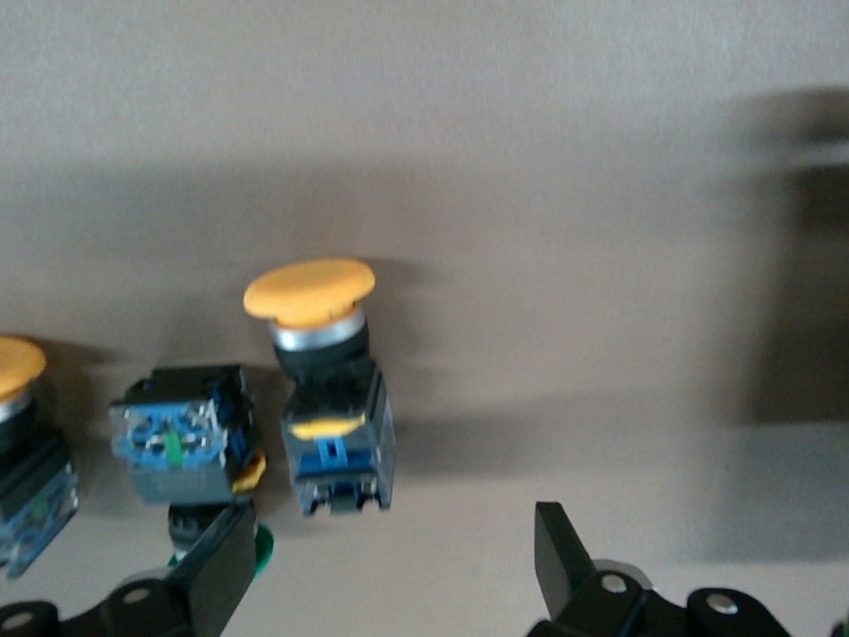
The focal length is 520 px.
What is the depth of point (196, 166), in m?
0.158
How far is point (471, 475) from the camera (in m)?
0.203
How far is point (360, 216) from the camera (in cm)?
16.4
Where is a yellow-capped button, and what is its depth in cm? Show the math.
Pixel: (305, 295)
Edges: (244, 293), (368, 293)
Apparent size = 368 − 244 = 124 px
Actual size ≈ 3.5 cm
Depth = focal length × actual size / apparent size = 520 × 3.5 / 124 = 14.7 cm
